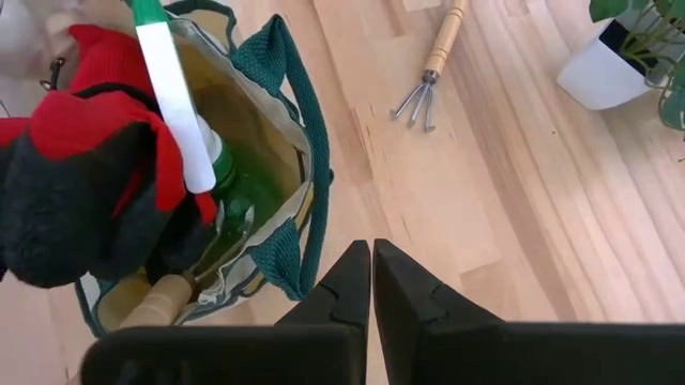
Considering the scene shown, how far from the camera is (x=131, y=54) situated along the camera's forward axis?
0.20m

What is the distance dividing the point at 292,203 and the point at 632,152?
0.38 m

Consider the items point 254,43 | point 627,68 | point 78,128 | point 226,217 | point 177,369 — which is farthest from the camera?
point 627,68

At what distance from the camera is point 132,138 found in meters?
0.13

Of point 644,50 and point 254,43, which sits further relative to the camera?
point 644,50

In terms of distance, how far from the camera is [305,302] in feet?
0.22

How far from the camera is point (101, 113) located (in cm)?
12.4

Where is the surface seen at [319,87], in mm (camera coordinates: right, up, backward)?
(-19, 104, -337)

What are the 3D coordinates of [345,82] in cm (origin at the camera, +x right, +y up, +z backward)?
(0.6, 11.0, -34.1)

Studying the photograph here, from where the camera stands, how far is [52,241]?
85 mm

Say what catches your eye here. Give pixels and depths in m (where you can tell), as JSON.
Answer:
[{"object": "red-and-black gloves", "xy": [74, 183], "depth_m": 0.092}, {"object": "green spray bottle", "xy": [231, 198]}]

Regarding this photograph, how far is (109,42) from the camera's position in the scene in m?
0.20

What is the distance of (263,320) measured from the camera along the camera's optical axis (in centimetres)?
28.6

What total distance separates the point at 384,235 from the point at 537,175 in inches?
6.51

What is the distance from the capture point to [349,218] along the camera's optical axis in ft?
1.02

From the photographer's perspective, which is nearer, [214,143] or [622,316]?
[214,143]

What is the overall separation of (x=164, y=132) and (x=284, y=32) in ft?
0.27

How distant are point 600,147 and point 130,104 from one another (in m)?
0.41
